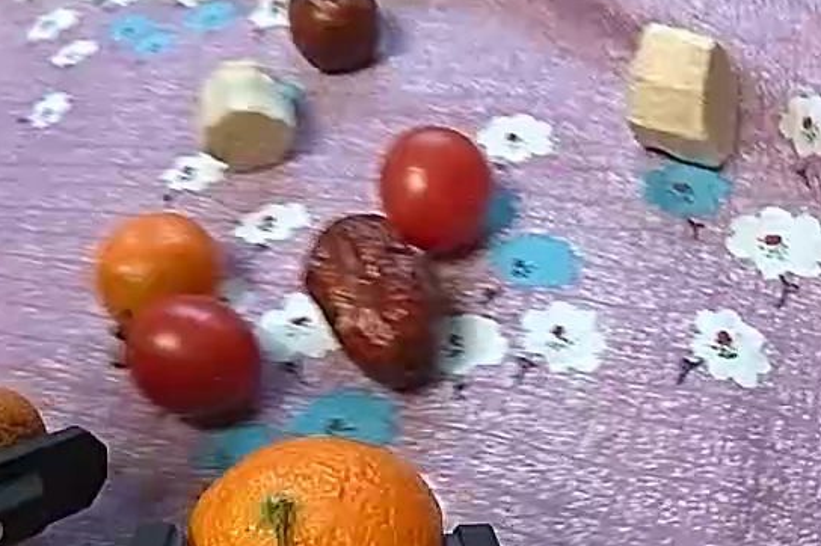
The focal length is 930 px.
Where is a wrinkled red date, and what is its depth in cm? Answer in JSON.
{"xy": [372, 282], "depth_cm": 20.8}
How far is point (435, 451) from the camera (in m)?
0.198
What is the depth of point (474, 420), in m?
0.201
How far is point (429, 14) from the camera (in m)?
0.314
